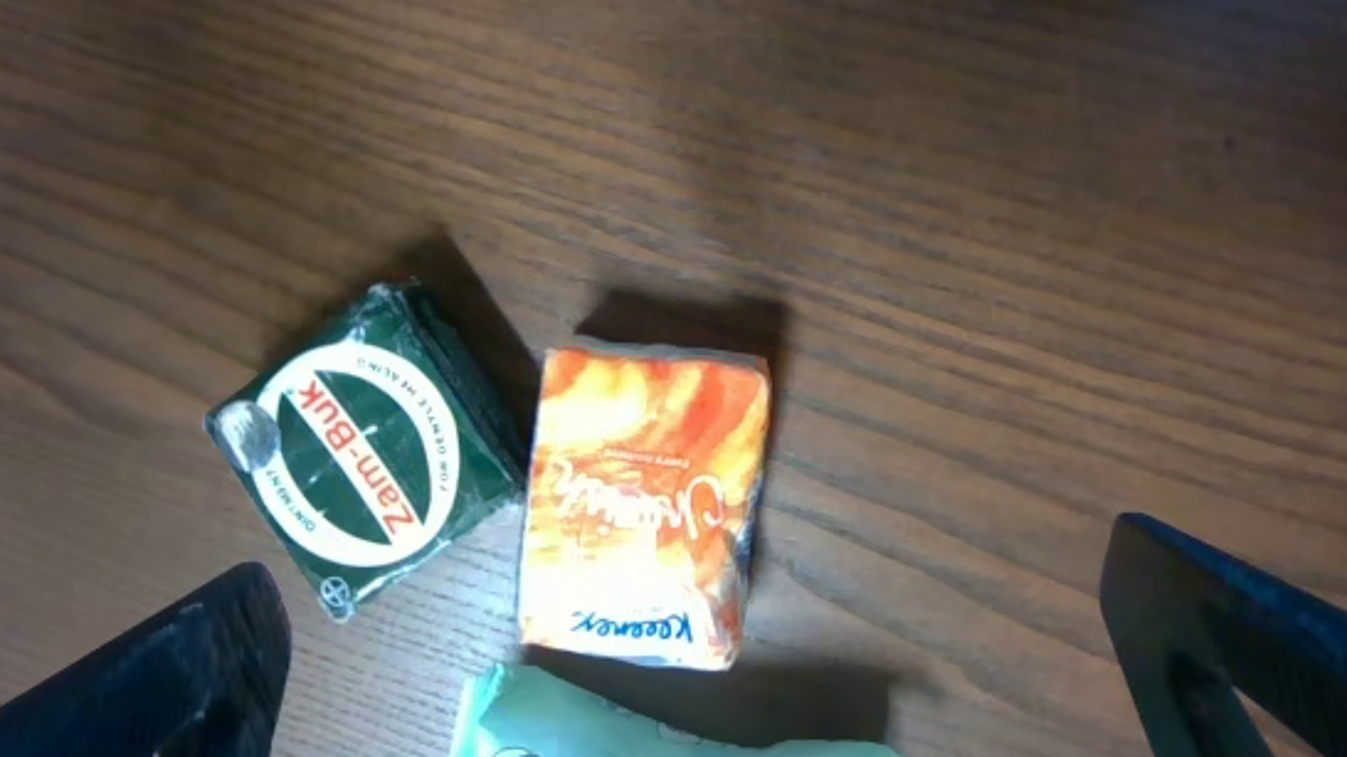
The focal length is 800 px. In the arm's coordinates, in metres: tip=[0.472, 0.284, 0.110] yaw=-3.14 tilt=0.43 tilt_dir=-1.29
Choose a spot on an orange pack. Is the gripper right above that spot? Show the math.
Orange pack: at (652, 430)
Going straight down, the gripper lands at: (717, 467)
Gap right in the image ≈ -0.015 m
Gap up in the image ≈ 0.008 m
Image right, in the arm's axes = (cos(yaw), sin(yaw)) = (cos(-3.14), sin(-3.14)) = (-1.000, -0.002)
Image up, in the arm's axes = (-sin(yaw), cos(yaw)) = (0.002, -1.000)
Move = gap right × image right + gap up × image up = -0.015 × (-1.000, -0.002) + 0.008 × (0.002, -1.000) = (0.015, -0.008) m
Target = tip + move = (0.472, 0.284) + (0.015, -0.008) = (0.487, 0.276) m
Length of the move = √(0.015² + (-0.008)²) = 0.017 m
Lined up (within 0.02 m)? 0.017 < 0.02, so yes
